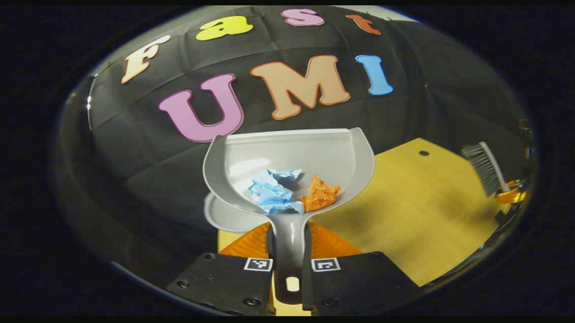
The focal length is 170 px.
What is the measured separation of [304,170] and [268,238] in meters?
0.10

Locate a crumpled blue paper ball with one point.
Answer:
(271, 191)

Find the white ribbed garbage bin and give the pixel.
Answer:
(221,219)

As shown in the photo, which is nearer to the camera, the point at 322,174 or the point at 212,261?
the point at 212,261

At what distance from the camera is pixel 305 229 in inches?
4.36

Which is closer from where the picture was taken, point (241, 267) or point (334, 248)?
point (241, 267)

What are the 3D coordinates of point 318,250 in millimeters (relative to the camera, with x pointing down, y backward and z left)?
(63, -86, -19)

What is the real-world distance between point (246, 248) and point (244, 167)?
4.52 inches

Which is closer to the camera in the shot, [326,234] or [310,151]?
[326,234]

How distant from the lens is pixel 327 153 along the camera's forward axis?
18.7 centimetres

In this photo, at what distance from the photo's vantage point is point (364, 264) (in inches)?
2.36

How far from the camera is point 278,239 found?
11.1cm

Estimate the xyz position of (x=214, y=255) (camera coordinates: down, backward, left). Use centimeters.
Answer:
(6.0, -7.0, 4.2)

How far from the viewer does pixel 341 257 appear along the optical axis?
0.227 feet

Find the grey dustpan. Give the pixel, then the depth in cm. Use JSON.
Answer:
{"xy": [293, 156], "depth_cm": 18.8}

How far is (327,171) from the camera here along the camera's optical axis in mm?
176

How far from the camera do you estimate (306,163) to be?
0.18 meters

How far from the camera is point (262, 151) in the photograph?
7.60 inches

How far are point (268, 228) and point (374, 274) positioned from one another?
0.09 meters
